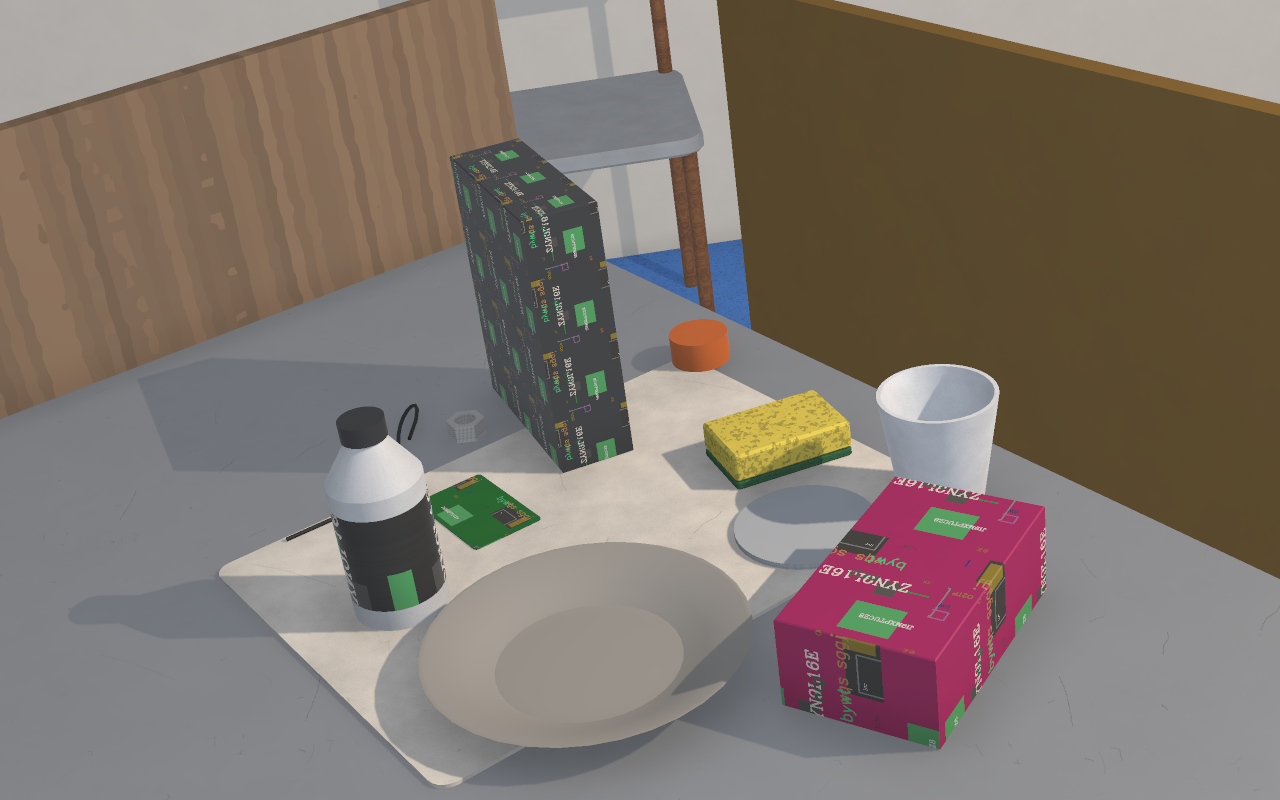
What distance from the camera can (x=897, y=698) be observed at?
94.7 centimetres

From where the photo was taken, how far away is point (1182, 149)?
52.86 inches

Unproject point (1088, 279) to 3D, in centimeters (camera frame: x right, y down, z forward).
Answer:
(38.2, -10.3, 148.0)

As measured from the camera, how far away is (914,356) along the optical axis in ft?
5.638

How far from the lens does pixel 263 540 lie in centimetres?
122.8

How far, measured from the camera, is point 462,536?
3.916 ft

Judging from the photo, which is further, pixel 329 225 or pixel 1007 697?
pixel 329 225

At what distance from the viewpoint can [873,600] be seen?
973 millimetres

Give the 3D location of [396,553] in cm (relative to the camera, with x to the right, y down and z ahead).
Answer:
(-15.1, 9.5, 108.1)

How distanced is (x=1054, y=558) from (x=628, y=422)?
0.326 m

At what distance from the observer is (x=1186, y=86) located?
1332 millimetres

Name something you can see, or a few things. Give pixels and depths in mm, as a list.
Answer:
- coaster (797, 525): 1148 mm
- plate (585, 644): 1062 mm

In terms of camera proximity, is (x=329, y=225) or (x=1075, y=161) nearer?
(x=1075, y=161)

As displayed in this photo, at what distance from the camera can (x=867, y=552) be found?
101.5 cm

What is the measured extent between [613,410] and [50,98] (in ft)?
8.541

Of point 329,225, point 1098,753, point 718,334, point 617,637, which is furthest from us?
point 329,225

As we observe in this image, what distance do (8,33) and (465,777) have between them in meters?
2.862

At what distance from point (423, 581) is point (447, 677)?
88 millimetres
